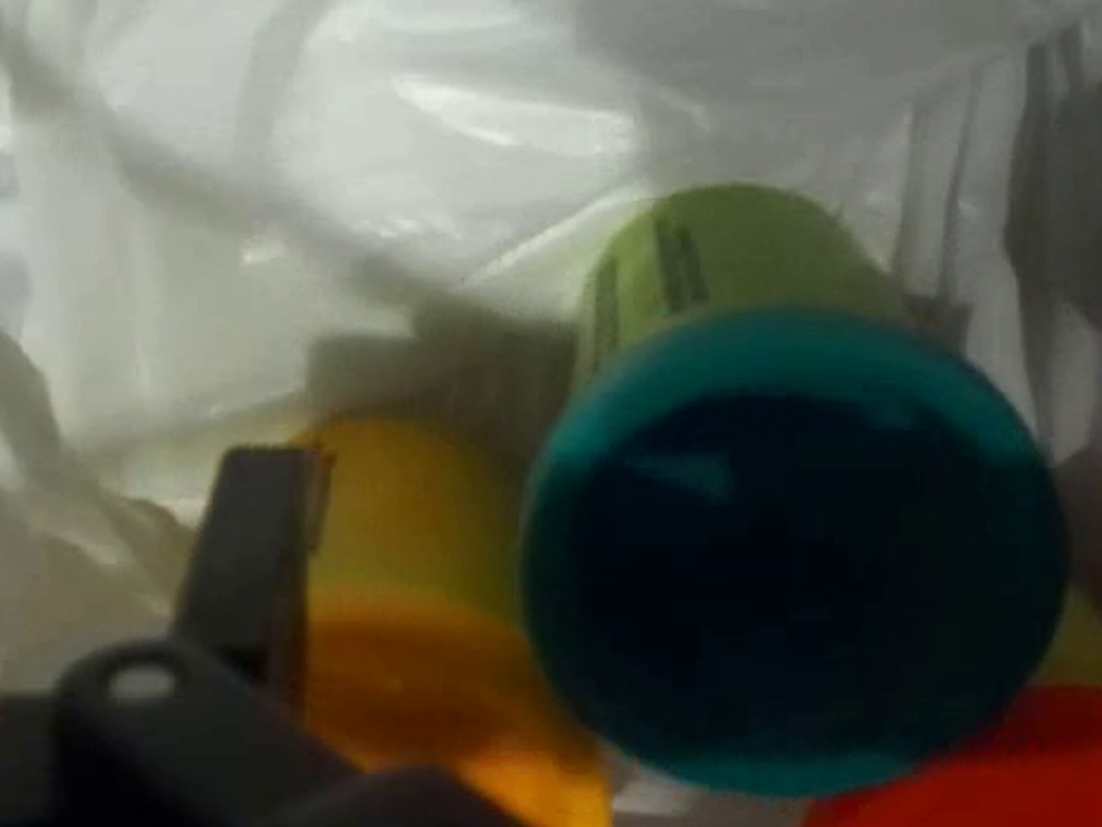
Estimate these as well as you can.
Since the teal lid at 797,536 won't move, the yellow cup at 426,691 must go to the right in the image to meet it.
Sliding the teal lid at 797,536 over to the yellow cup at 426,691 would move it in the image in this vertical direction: down.
